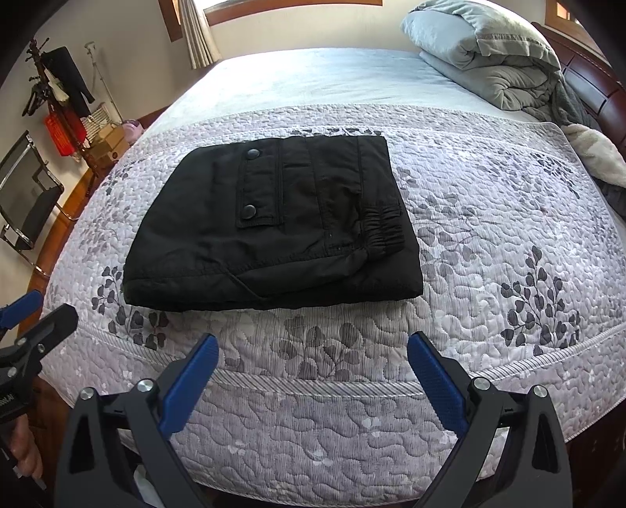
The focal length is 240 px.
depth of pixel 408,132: 0.427 m
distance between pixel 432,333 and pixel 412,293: 0.055 m
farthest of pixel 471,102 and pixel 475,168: Pixel 471,102
